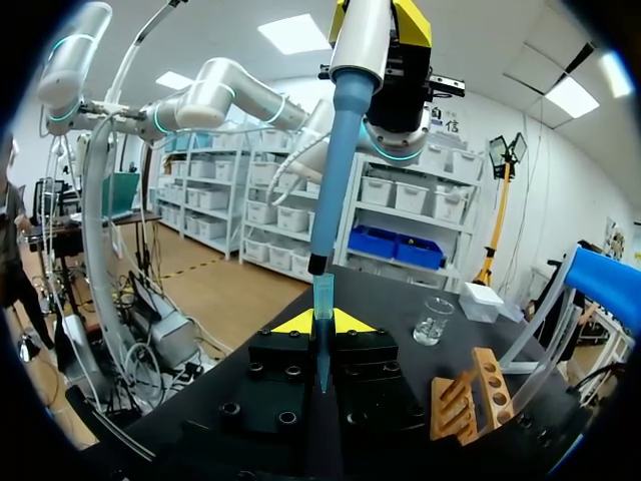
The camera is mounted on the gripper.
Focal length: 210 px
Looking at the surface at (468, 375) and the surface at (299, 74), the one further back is the surface at (299, 74).
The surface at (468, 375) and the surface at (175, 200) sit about 3.9 m from each other.
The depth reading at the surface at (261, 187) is 2.1 m.
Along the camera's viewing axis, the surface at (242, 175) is 2.4 m out.
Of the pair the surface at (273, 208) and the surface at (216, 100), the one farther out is the surface at (273, 208).
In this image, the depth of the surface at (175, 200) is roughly 2.9 m.
